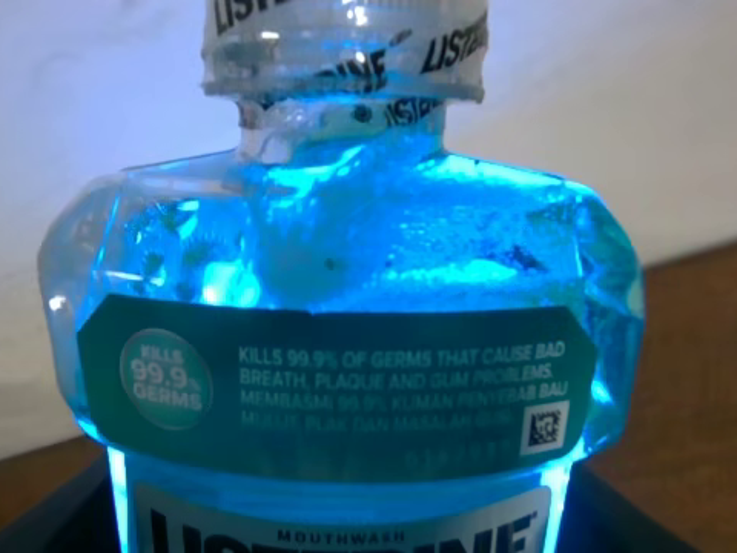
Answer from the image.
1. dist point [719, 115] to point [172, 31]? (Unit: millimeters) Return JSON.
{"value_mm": 197}
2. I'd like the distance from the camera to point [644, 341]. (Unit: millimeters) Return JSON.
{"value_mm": 228}
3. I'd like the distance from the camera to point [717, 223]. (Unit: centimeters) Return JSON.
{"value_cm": 23.7}
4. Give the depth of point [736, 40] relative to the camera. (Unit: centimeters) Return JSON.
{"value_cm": 17.0}
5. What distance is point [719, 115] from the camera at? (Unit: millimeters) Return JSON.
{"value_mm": 194}
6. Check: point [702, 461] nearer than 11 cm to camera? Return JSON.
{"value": false}
